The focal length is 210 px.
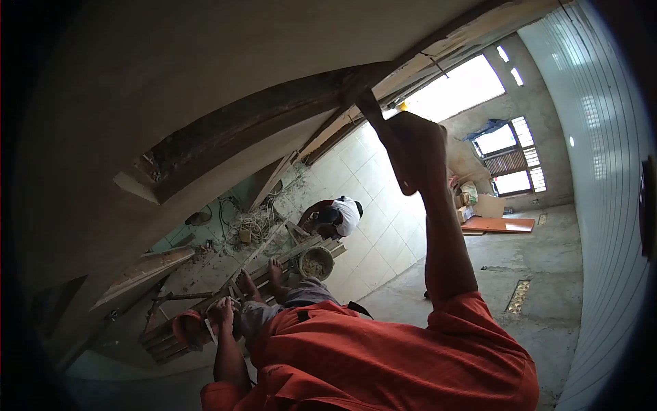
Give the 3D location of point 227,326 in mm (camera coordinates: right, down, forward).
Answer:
(-325, 358, 510)

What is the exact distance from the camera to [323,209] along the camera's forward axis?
7.055 feet

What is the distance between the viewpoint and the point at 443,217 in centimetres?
27.3

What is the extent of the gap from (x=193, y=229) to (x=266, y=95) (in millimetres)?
2234

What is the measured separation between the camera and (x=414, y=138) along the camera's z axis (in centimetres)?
25.5

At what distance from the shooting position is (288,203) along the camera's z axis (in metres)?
2.428

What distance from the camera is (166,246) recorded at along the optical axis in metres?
1.666

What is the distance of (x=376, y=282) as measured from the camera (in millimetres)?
2841

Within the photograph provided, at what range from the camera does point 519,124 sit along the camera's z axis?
2.009 metres

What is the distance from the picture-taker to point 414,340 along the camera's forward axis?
0.228 metres

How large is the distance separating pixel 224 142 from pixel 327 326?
0.345 metres

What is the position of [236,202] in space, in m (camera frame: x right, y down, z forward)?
(-1.028, -0.067, 2.056)

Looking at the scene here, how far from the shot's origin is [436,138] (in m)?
0.241

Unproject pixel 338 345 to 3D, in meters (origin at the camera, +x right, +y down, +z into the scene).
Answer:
(0.006, 0.199, 0.261)

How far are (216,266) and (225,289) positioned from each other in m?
1.050
